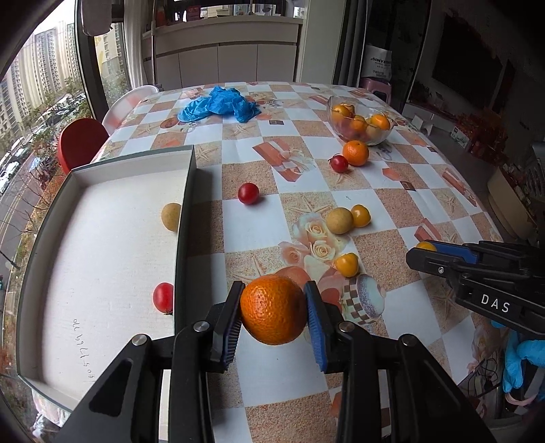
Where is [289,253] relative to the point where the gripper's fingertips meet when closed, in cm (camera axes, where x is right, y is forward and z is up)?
(1.3, 5.7, 1.6)

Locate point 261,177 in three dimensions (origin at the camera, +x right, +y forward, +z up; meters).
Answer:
(-0.016, 0.245, 0.066)

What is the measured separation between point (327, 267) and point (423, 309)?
111mm

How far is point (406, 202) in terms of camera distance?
24.1cm

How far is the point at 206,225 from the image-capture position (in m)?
0.199

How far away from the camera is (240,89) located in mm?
456

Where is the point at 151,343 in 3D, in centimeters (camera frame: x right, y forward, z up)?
(-4.9, 6.5, -4.4)

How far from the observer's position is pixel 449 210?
245mm

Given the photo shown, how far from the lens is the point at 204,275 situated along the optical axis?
16.9cm

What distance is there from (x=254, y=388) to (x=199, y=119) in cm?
41.3

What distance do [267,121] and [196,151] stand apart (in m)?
0.142

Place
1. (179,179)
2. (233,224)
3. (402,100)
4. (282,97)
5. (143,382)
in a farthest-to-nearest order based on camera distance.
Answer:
(402,100) > (282,97) > (179,179) > (233,224) > (143,382)

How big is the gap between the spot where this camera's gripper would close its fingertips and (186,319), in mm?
78

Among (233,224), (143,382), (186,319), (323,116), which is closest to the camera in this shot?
(143,382)

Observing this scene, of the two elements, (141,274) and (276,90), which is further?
(276,90)

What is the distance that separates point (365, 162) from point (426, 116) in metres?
2.619

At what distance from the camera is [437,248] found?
14.6 centimetres

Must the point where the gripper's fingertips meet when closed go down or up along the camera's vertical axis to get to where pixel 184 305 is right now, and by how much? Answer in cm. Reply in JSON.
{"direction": "down", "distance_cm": 2.2}

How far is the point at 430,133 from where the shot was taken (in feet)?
6.030

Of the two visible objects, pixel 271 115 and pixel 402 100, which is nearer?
pixel 271 115

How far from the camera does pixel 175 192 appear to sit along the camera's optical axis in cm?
22.0

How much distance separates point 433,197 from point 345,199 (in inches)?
6.60

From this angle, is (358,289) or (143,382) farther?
(358,289)

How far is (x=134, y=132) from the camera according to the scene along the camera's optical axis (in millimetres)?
314

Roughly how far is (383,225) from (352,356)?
7.36 inches

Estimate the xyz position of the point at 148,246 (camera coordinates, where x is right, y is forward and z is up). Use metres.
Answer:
(-0.121, 0.175, -0.013)

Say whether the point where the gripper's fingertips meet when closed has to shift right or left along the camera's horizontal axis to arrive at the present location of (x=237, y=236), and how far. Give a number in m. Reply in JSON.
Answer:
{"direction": "left", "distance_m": 0.035}
